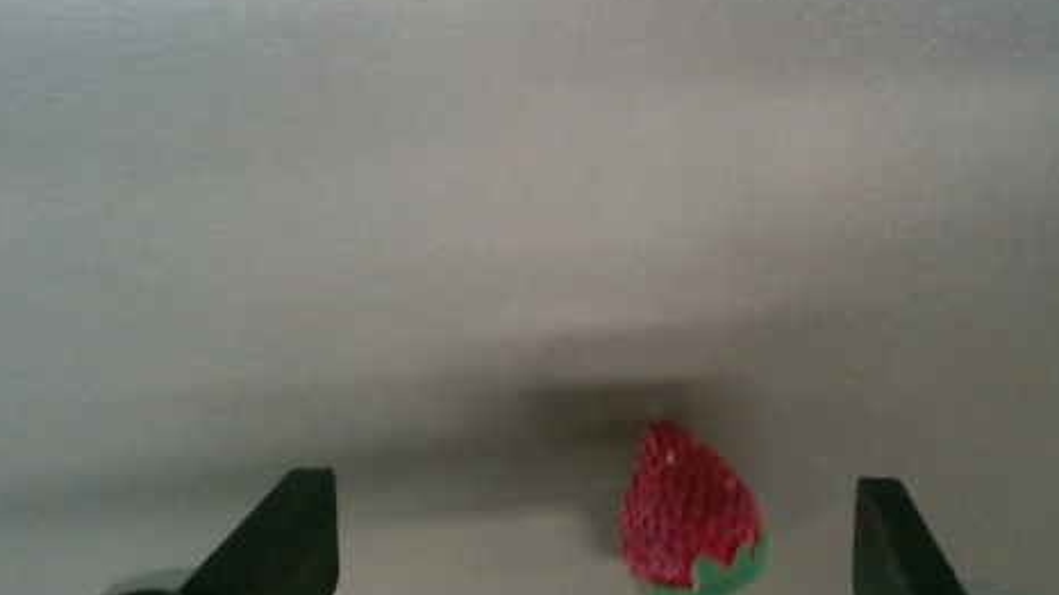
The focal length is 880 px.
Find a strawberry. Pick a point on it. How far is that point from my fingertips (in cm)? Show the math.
Where the fingertips would meet: pixel (597, 526), depth ≈ 16.4 cm
Strawberry: pixel (694, 546), depth ≈ 16.9 cm
Forward = object depth − fingertip depth = 16.9 − 16.4 = 0.5 cm
Right of the fingertips ≈ 1.8 cm
Down from the fingertips ≈ 0.5 cm
Total distance = √(forward² + right² + down²) = √(0.5² + 1.8² + 0.5²) = 1.9 cm
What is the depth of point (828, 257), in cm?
18.5
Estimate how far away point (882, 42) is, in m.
0.173
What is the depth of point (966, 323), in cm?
19.1
